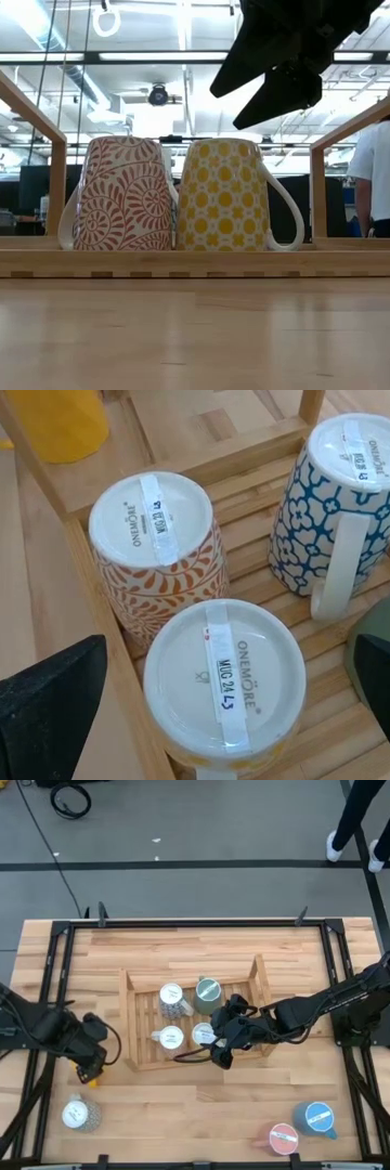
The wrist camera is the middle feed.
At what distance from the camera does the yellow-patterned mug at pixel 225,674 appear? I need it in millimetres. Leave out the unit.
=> 138
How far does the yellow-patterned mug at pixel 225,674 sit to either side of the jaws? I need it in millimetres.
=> 2 to the left
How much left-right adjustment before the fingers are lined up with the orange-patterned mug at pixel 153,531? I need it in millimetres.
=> 36 to the left
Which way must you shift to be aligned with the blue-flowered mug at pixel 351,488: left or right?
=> right
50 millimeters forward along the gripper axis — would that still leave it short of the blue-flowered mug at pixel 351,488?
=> yes
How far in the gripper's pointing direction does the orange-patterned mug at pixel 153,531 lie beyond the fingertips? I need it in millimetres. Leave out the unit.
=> 80
